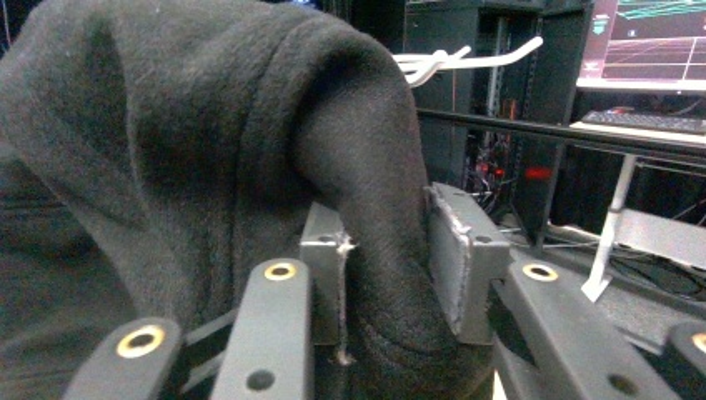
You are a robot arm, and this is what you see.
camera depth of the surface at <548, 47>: 1.570 m
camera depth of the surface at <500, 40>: 1.761 m
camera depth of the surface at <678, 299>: 1.512 m
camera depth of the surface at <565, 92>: 1.440 m
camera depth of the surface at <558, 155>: 1.632 m
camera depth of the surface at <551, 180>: 1.693 m
